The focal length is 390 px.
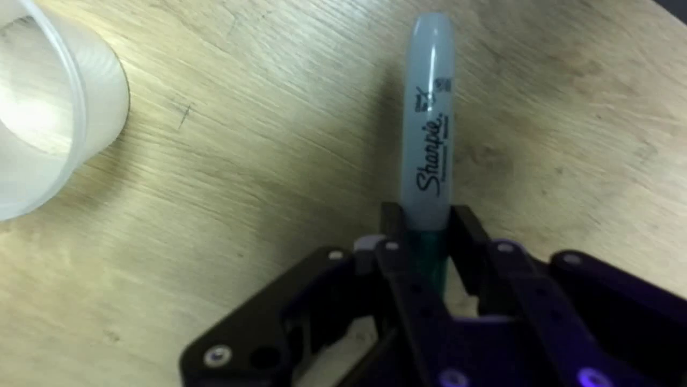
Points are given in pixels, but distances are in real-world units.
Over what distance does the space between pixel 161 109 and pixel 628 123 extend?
0.30m

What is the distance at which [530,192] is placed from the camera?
0.27 metres

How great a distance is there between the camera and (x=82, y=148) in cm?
18.0

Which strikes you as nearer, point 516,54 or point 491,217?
point 516,54

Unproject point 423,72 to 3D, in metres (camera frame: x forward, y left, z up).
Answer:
(0.156, -0.031, 0.048)

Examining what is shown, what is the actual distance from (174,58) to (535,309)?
23.2 cm

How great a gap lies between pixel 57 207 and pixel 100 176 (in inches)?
1.39

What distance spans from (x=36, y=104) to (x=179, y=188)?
0.305 feet

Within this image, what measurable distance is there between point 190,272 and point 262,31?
0.17 metres

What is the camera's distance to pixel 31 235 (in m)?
0.26

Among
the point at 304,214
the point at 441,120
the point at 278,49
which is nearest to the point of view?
the point at 441,120

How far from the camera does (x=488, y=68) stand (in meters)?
0.24

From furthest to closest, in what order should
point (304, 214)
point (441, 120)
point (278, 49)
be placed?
point (304, 214)
point (278, 49)
point (441, 120)

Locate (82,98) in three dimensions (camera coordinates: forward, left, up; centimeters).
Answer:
(17.1, 11.5, 4.2)

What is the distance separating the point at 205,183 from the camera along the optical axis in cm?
25.6

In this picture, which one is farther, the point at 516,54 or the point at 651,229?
the point at 651,229

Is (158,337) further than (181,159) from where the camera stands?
Yes

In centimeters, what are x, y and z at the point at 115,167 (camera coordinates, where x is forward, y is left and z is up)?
(25.0, 14.6, 1.7)

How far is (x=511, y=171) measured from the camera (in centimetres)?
26.4

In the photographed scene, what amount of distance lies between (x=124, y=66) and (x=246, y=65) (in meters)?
0.07

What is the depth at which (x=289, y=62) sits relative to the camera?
239 millimetres

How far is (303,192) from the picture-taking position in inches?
10.26

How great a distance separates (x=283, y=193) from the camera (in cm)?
26.0
